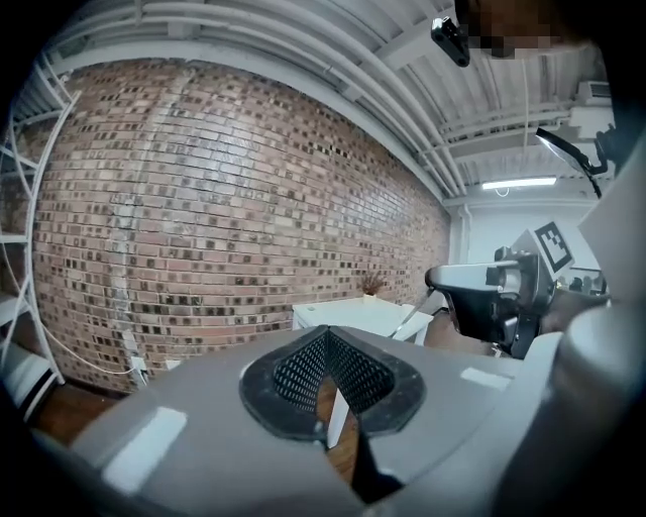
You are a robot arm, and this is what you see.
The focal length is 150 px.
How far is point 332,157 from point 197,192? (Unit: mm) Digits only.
948
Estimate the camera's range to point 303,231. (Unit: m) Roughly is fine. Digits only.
0.97
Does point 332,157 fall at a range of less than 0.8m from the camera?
Nope
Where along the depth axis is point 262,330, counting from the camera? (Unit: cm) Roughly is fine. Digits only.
86
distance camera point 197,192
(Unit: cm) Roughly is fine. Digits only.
61
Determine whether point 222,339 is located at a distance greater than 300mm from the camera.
Yep
